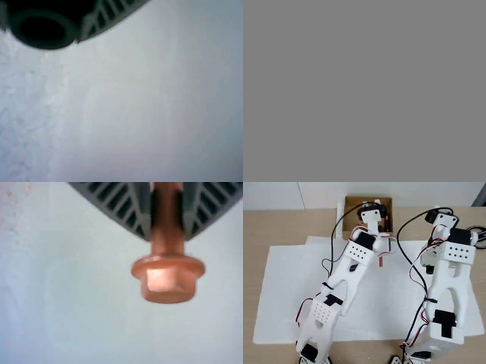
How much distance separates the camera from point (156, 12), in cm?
21.6 cm
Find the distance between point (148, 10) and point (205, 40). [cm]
8.3 cm
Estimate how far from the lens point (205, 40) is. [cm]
22.2 cm
